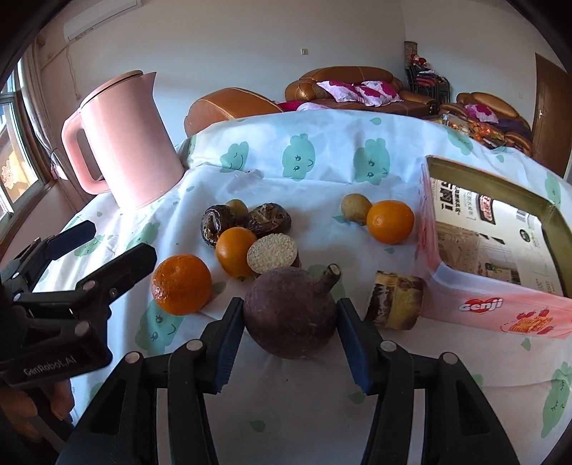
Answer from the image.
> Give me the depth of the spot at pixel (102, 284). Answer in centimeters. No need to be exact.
7 cm
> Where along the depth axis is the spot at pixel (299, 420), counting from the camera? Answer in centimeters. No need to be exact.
9 cm
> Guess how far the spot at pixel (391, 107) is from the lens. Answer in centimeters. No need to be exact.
193 cm
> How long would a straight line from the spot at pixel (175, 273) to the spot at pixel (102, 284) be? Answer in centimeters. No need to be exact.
6 cm
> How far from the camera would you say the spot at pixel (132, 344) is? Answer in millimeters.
128 mm
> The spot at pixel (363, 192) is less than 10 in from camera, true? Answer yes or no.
yes
